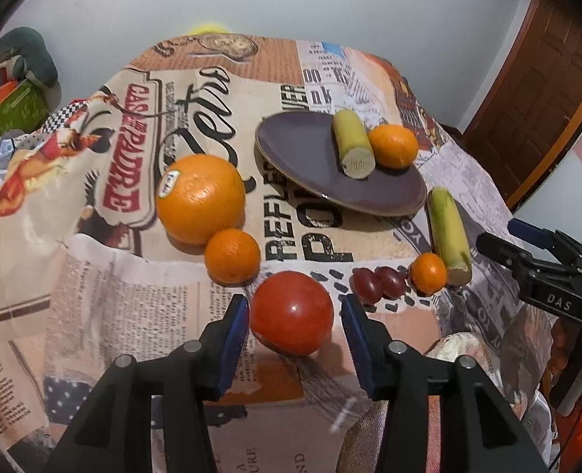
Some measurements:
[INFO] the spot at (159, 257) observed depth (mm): 161
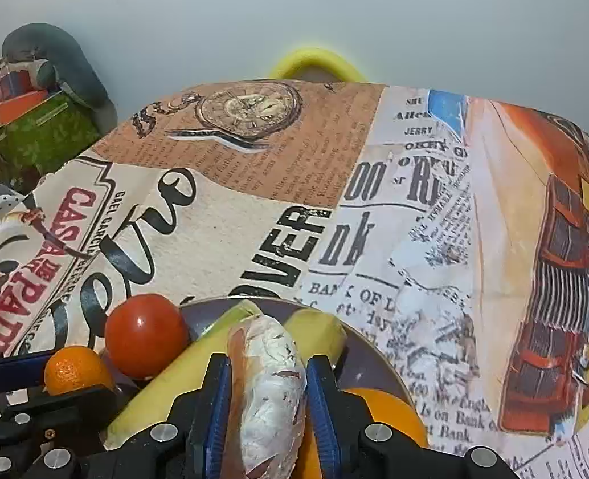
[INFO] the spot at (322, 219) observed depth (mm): 292
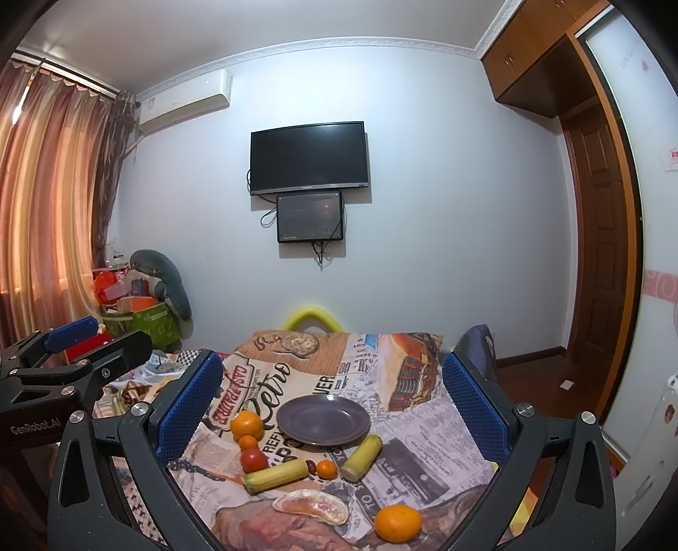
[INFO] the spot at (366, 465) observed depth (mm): 349
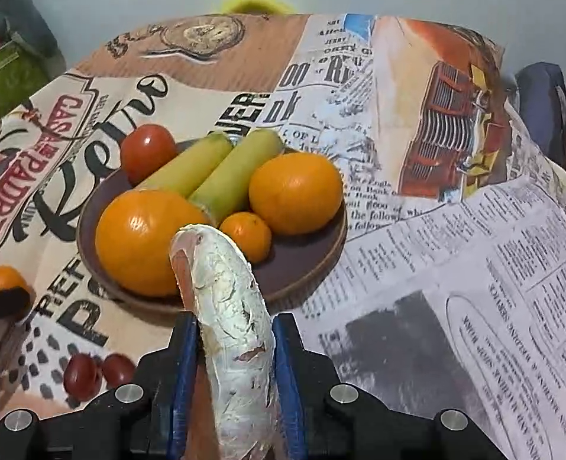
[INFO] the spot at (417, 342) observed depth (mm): 191
